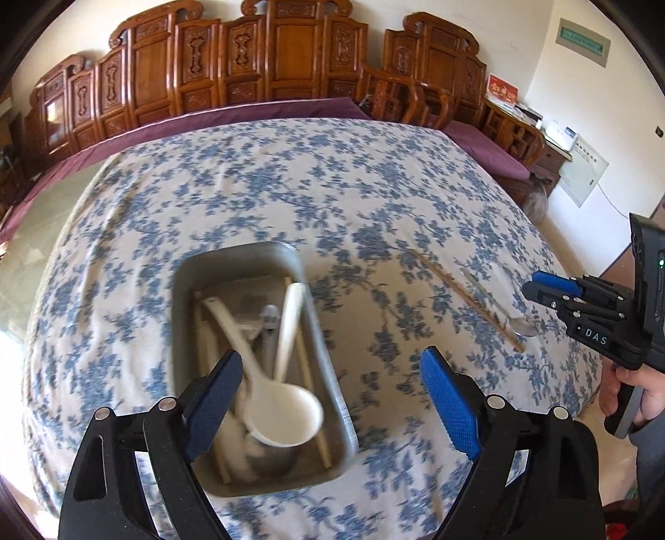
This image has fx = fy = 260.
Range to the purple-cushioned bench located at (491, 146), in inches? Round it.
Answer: 38
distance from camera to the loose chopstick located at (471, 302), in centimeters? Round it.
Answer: 29
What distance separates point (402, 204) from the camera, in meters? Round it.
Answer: 0.38
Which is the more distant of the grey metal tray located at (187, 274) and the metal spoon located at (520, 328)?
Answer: metal spoon
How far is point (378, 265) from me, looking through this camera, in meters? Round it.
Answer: 0.30
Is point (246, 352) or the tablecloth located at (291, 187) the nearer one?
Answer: point (246, 352)
